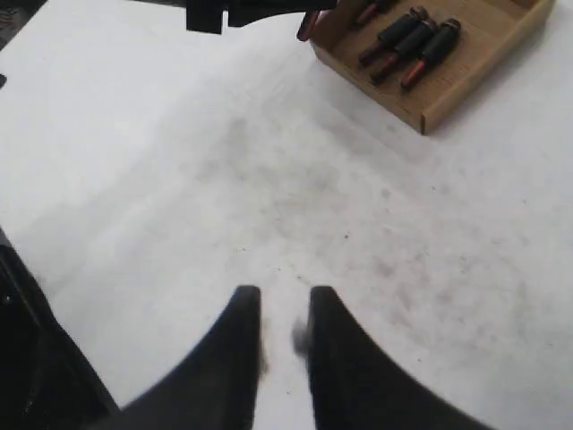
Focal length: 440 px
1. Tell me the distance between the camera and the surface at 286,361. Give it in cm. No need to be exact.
37
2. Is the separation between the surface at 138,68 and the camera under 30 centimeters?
no
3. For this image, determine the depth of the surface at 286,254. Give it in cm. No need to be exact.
40
